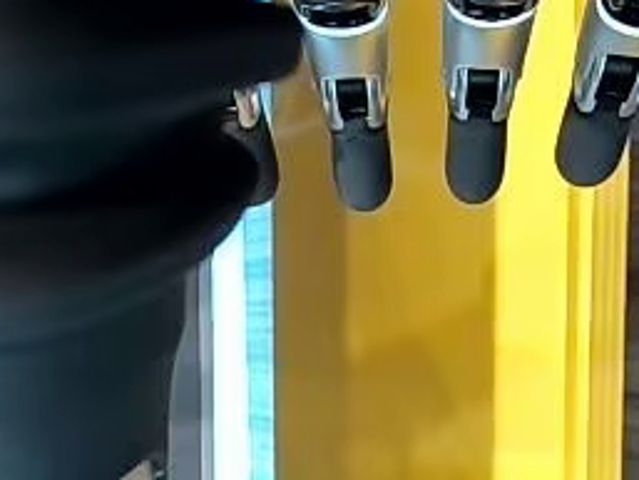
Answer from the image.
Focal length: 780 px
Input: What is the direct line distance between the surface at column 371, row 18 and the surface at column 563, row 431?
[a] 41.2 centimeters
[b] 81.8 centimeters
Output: a
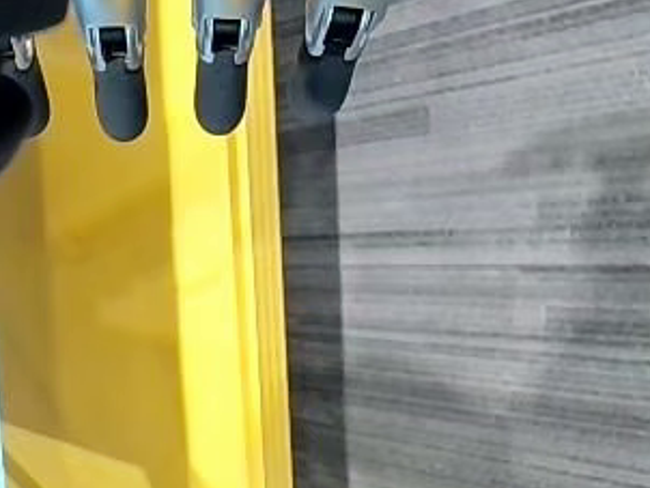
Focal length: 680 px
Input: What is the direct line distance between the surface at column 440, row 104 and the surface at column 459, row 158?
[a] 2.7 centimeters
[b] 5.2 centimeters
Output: b
